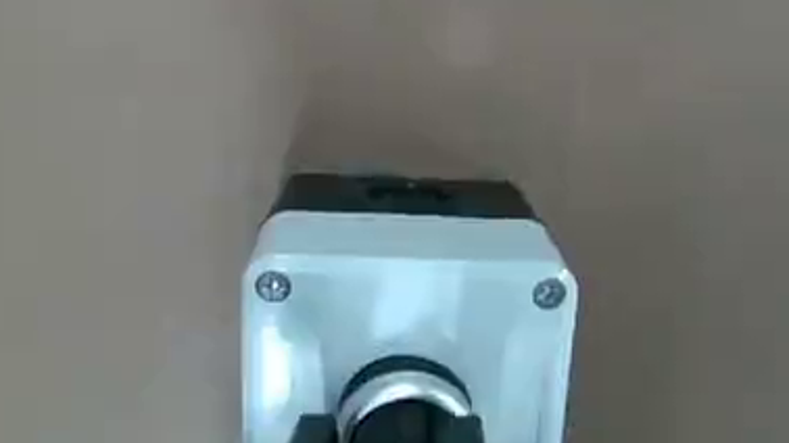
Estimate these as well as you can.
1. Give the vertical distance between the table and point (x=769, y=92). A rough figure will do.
Its height is 0 mm.
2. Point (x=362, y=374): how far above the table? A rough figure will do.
It's 70 mm up.
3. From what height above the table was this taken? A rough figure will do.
It's 221 mm up.
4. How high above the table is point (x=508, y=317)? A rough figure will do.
It's 67 mm up.
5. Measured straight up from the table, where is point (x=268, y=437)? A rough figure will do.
Its height is 68 mm.
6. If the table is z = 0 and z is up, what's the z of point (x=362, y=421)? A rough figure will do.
Its height is 79 mm.
